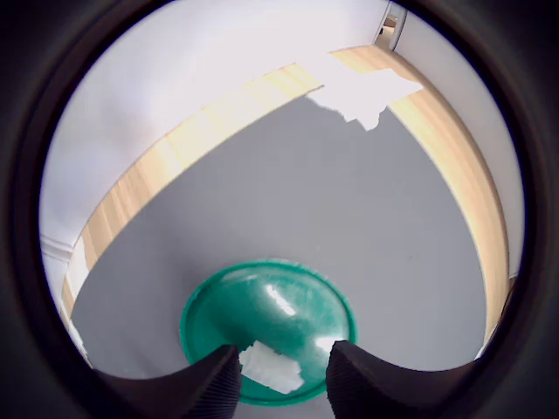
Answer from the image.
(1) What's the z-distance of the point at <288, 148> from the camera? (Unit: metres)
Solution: 0.127
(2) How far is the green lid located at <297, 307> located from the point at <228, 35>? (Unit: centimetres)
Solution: 14.2
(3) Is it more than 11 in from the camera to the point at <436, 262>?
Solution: no
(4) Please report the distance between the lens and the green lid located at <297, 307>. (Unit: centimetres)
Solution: 10.7
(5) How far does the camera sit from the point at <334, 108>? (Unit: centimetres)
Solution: 13.5
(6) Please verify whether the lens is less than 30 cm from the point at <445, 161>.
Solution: yes
